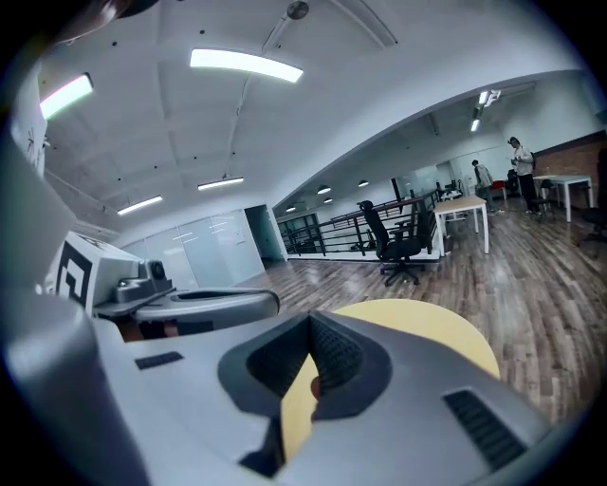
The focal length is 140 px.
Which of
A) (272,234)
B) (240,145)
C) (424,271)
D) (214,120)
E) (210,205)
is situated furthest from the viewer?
(272,234)

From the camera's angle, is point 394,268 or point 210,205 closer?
point 394,268

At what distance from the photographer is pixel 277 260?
5335 mm

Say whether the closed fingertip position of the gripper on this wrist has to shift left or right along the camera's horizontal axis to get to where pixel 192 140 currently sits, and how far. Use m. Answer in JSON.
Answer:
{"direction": "left", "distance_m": 2.591}

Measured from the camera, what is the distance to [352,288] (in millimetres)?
1987

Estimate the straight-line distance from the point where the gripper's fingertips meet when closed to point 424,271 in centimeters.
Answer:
223.7

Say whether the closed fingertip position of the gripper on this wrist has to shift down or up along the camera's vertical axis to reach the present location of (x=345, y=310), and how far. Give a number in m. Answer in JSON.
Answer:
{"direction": "down", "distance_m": 0.233}

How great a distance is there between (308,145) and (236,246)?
3590mm

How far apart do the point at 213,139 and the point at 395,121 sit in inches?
143.83

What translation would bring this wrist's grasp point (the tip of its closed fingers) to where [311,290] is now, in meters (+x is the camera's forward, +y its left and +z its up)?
(2.223, -0.061, -0.787)

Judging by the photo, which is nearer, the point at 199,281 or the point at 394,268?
the point at 394,268

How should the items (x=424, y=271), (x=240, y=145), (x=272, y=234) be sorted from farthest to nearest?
(x=272, y=234) → (x=240, y=145) → (x=424, y=271)

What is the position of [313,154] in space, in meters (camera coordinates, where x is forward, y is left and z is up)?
(2.890, -0.113, 1.919)

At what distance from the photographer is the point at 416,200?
1.76m

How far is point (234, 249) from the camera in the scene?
429.6 cm

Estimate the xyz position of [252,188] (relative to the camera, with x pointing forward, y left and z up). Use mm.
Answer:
(4631, 1930, 1825)

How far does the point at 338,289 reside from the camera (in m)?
2.08

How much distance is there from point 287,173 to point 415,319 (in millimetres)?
4211

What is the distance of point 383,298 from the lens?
1.50m

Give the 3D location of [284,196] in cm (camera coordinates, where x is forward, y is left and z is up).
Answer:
(435.2, 76.2, 141.2)

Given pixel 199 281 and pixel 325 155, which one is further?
pixel 199 281

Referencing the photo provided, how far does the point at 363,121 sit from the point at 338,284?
2706mm

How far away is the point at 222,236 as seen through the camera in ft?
13.51

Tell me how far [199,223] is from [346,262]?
4.34 m

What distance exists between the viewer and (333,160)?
2.57 m

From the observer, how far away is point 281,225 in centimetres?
519.0

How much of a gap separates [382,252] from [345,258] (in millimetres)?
1454
